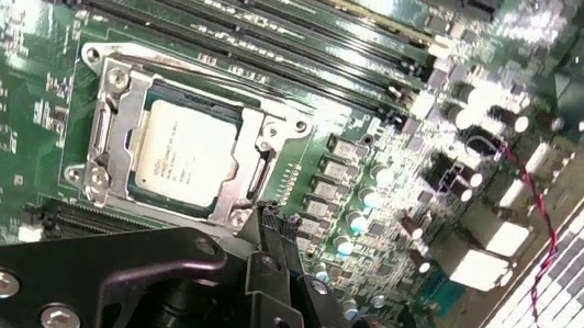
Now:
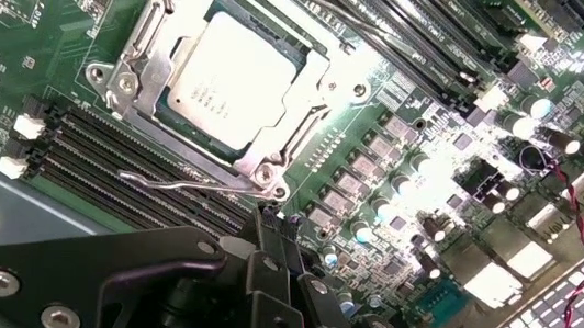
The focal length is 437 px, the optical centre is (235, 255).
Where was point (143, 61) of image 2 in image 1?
[106, 156]
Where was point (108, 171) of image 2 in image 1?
hidden
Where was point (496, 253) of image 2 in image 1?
[475, 239]
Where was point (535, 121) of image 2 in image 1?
[482, 105]
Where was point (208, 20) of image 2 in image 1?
[148, 110]
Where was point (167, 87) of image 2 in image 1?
[132, 171]
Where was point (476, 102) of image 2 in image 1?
[410, 111]
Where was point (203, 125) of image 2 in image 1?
[171, 194]
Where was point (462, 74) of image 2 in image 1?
[391, 88]
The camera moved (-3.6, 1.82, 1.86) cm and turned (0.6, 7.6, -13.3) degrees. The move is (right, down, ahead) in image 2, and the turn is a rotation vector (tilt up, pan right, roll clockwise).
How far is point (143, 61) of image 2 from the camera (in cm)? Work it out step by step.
Same point in image 1: (106, 156)
Lens distortion: small
Corrected for the turn = (106, 156) rotated by (-0.6, -7.6, 13.3) degrees = (69, 121)
Disparity in x = 69 - 143 = -74 px
Pixels from centre = 69 - 235 = -166 px
Depth = (focal length × move right - pixels from centre × move ahead) / disparity = (437 × (-3.6) - (-166) × 1.86) / (-74) = (-1573.2 - (-308.76)) / (-74) = -1264.44 / (-74) = 17.1 cm
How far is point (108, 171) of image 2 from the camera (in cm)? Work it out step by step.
Same point in image 1: hidden, so can't triangulate
Estimated depth ≈ 19.9 cm
